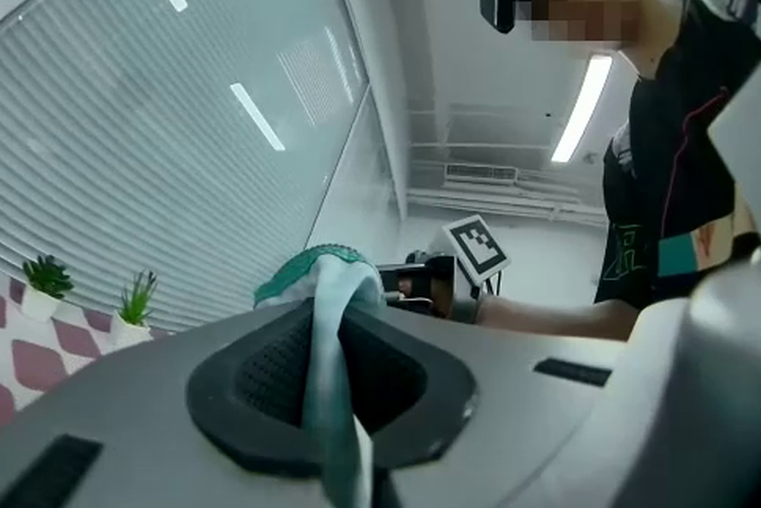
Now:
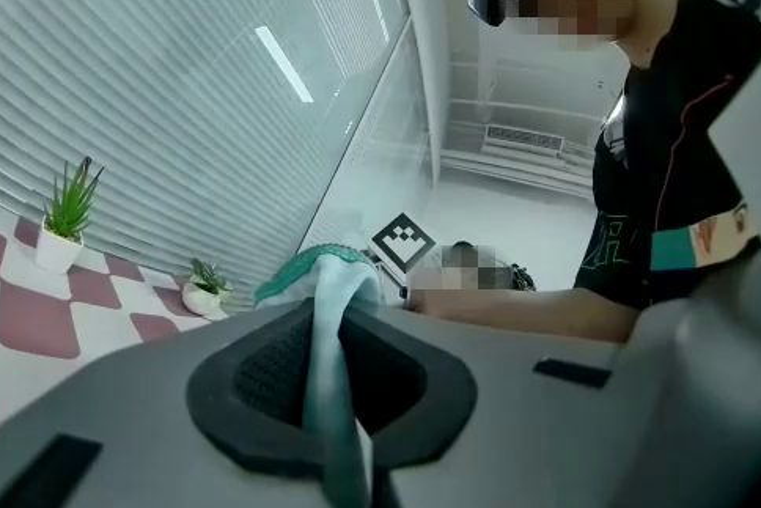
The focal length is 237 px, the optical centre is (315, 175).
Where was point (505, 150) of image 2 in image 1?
[465, 184]
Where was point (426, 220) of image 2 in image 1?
[400, 250]
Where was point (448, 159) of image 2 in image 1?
[414, 196]
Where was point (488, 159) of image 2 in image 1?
[449, 193]
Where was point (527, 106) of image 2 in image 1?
[481, 142]
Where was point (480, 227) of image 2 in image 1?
hidden
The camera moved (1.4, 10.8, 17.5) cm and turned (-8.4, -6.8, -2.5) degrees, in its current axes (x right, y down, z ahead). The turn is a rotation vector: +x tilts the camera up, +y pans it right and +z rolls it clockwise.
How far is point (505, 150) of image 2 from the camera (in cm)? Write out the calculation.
Same point in image 1: (465, 184)
Lens distortion: too large to triangulate
Depth ≈ 233.5 cm
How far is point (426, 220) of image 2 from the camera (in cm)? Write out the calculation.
Same point in image 1: (400, 250)
Lens distortion: small
Without the rotation = (400, 250) rotated by (8.4, 6.8, 2.5) degrees = (427, 220)
Parallax in x = 427 - 426 = 1 px, too small to triangulate
Depth ≈ 281.2 cm
